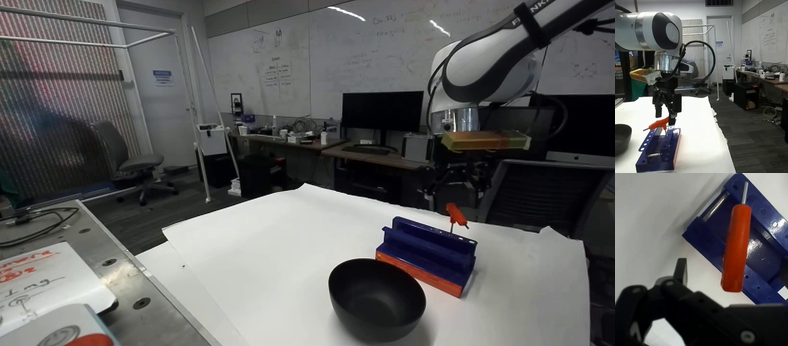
* **the spot at <625, 328> distance from viewpoint (cm):** 7.6
* **the spot at <615, 251> range from camera (cm):** 24.7
* **the spot at <772, 299> vs the spot at <683, 213> farther:** spot at <683, 213>
* **farther from viewpoint the spot at <681, 229> vs the spot at <765, 316>:** spot at <681, 229>
* **depth to the spot at <713, 320> (cm):** 7.4
* **est. distance the spot at <765, 316> to the spot at <683, 213> (cm):** 18.5
